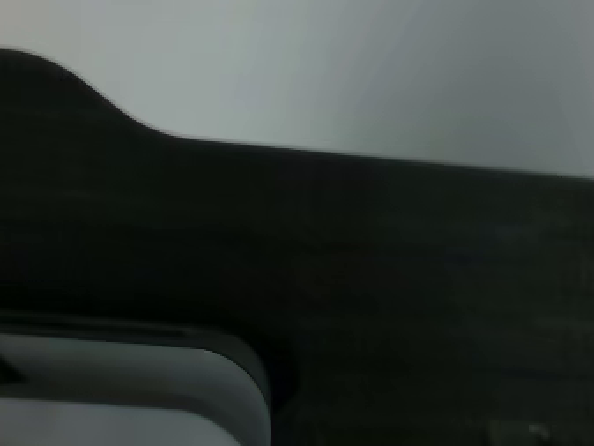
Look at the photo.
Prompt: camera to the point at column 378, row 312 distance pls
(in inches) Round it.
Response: That's 46 in.

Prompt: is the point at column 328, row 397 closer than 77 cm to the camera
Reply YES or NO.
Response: NO

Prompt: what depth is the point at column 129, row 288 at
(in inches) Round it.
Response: 45 in.

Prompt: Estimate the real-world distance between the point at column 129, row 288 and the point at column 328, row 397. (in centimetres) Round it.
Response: I get 25 cm.

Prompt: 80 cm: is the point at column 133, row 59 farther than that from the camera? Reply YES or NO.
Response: NO

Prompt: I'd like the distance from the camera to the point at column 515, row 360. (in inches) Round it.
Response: Estimated at 46 in.

